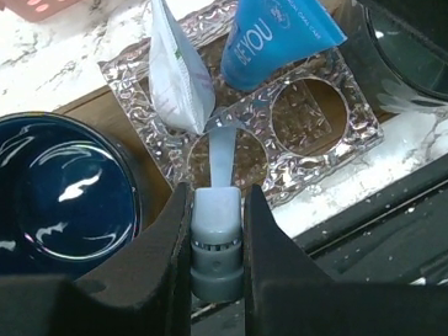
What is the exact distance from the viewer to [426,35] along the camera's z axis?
0.110 metres

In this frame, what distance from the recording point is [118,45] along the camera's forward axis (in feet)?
1.058

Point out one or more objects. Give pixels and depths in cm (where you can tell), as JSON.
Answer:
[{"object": "white soft tube", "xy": [177, 74], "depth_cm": 14.5}, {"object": "dark blue glazed cup", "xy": [32, 201], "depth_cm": 28.6}, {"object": "blue soft toothpaste tube", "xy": [278, 19], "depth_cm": 17.0}, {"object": "clear dimpled glass holder", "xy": [133, 107]}]

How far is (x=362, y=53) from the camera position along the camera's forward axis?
0.234 metres

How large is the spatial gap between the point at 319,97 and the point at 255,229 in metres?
0.133

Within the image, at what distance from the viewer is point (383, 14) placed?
0.392 ft

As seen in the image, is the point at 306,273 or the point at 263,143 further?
the point at 263,143

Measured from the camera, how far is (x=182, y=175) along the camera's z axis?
0.222 m

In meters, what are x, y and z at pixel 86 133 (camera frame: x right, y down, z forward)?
(-0.059, -0.015, 0.212)

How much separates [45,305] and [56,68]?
30.4 cm

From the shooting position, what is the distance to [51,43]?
0.319 m

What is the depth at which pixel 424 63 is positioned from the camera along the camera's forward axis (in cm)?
22.6

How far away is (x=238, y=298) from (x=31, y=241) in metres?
0.198

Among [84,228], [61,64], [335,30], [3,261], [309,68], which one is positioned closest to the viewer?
[335,30]

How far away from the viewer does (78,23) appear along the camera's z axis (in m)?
0.320

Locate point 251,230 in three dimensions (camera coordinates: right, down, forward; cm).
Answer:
(0.6, 1.4, 10.7)

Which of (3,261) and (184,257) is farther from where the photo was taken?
(3,261)

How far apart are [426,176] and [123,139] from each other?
0.697ft
